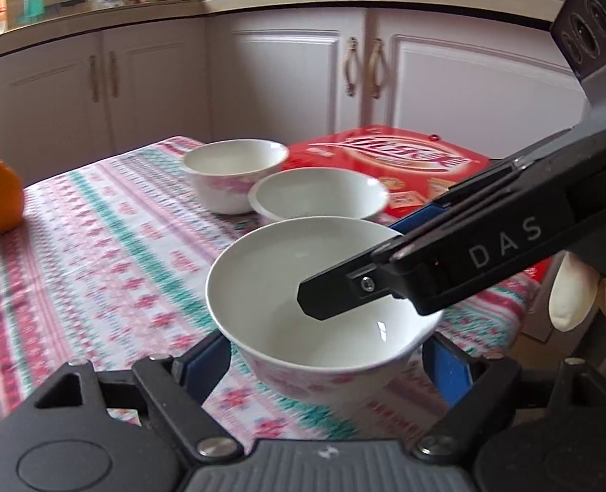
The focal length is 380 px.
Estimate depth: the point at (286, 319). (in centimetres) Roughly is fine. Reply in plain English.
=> The distance from the camera to the point at (286, 319) is 19 cm.
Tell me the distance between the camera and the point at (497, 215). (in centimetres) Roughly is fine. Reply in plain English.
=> Measured from the camera, the point at (497, 215) is 8 cm away.
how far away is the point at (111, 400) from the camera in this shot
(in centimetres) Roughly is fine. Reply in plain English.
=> The point at (111, 400) sits 9 cm from the camera.
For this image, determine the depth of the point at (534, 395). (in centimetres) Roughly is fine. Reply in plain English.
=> The point at (534, 395) has a depth from the camera of 8 cm.
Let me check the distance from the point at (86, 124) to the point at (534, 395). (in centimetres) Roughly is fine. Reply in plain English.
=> The actual distance between the point at (86, 124) and the point at (534, 395) is close to 117 cm.
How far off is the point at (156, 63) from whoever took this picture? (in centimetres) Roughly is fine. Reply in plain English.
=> From the lens, the point at (156, 63) is about 101 cm away.
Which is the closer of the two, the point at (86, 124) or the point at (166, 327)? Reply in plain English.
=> Between the point at (86, 124) and the point at (166, 327), the lens is nearest to the point at (166, 327).
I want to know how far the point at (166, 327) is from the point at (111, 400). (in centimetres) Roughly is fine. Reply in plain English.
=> Taking depth into account, the point at (166, 327) and the point at (111, 400) are 16 cm apart.
